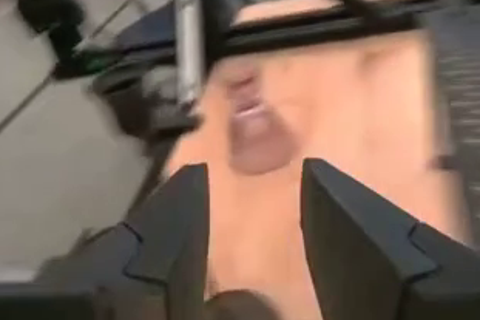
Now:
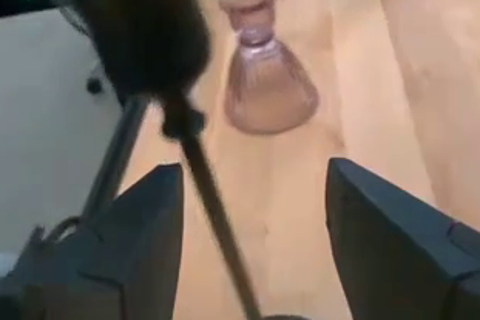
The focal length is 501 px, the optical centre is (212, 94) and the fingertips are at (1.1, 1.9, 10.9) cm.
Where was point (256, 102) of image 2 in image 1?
[248, 150]
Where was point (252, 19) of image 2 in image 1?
[240, 91]
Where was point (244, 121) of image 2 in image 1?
[240, 164]
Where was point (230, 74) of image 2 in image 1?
[230, 129]
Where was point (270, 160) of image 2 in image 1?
[254, 192]
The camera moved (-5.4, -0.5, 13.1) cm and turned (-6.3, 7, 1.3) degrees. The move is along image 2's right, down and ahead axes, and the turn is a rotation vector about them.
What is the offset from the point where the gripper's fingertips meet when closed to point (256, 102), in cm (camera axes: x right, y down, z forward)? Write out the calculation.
Match in image 1: (248, 150)
Lens distortion: small
Without the rotation = (248, 150) rotated by (6.3, -7, -1.3) degrees = (187, 94)
Shift in x = 187 - 256 = -69 px
Pixels from centre = 187 - 212 = -25 px
Depth = (focal length * move right - pixels from centre * move ahead) / shift = (501 * (-5.4) - (-25) * 13.1) / (-69) = (-2705.4 - (-327.5)) / (-69) = -2377.9 / (-69) = 34.5 cm
Right of the camera = (x - centre x) * depth / focal length = (256 - 212) * 34.5 / 501 = 3.0 cm
Down from the camera = (y - centre y) * depth / focal length = (102 - 94) * 34.5 / 501 = 0.6 cm
Offset = (right, down, depth) - fingertips = (3.0, 0.6, 34.5) - (1.1, 1.9, 10.9) = (1.9, -1.3, 23.6) cm
Between the fingers? no
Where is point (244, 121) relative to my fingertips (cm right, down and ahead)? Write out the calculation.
Match in image 1: (240, 164)
Lens distortion: small
Without the rotation = (240, 164) rotated by (6.3, -7, -1.3) degrees = (180, 108)
Shift in x = 180 - 244 = -64 px
Pixels from centre = 180 - 212 = -32 px
Depth = (focal length * move right - pixels from centre * move ahead) / shift = (501 * (-5.4) - (-32) * 13.1) / (-64) = (-2705.4 - (-419.2)) / (-64) = -2286.2 / (-64) = 35.7 cm
Right of the camera = (x - centre x) * depth / focal length = (244 - 212) * 35.7 / 501 = 2.3 cm
Down from the camera = (y - centre y) * depth / focal length = (121 - 94) * 35.7 / 501 = 1.9 cm
Offset = (right, down, depth) - fingertips = (2.3, 1.9, 35.7) - (1.1, 1.9, 10.9) = (1.2, 0.0, 24.8) cm
Between the fingers? no
